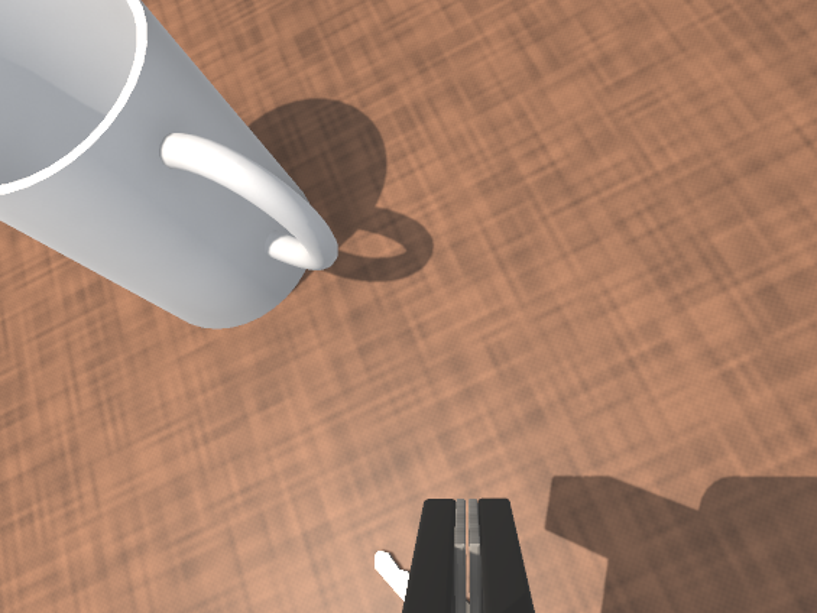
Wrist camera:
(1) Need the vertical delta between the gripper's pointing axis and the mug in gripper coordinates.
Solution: You need 0.090 m up.
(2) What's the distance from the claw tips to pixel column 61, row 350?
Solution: It's 0.214 m.
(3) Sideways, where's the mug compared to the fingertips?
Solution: Estimate: 0.088 m left.
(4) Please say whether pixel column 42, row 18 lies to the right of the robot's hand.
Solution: No.
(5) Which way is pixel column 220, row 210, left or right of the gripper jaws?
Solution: Pixel column 220, row 210? left.
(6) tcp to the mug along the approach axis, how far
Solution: The mug: 0.030 m.
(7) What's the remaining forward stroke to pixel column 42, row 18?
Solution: 0.056 m.
